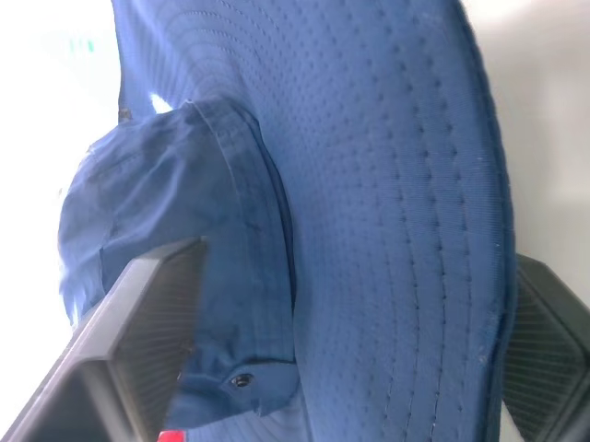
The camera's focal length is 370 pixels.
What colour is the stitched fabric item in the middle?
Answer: The stitched fabric item is blue.
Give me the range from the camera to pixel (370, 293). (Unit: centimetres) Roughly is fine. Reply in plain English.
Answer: 9 centimeters or so.
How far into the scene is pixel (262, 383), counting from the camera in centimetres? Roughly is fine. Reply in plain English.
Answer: 15 centimeters or so.
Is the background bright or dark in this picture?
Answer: The background is very bright, looking washed out in places.
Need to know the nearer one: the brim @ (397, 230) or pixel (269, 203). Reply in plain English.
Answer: The brim @ (397, 230) is closer to the camera.
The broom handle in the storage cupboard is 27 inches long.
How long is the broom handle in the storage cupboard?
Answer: 27 inches
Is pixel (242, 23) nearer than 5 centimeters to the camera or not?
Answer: no
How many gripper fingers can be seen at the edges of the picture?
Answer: Two
